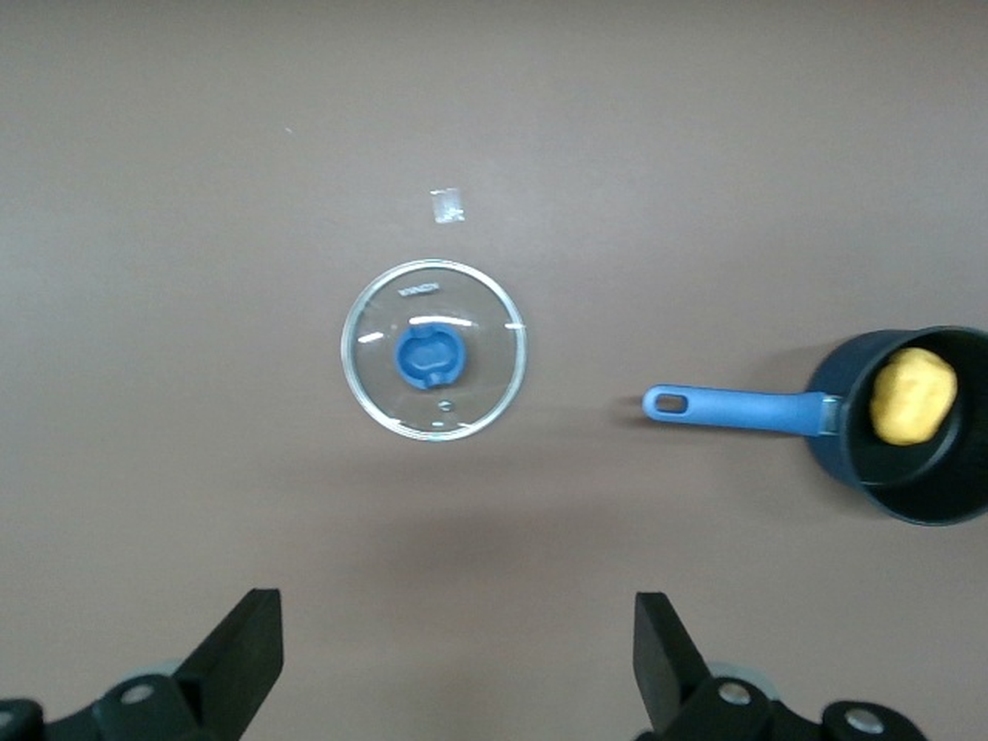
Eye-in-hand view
1. With the gripper opened to 30 centimetres, will the lid @ <433, 351> fit between the fingers?
Yes.
2. How far off is the potato @ <908, 395> from the pot @ <868, 460> (centimeters)?
9.2 centimetres.
3. what is distance of the potato @ <908, 395> to the camera
(in centimeters)
50.9 centimetres.
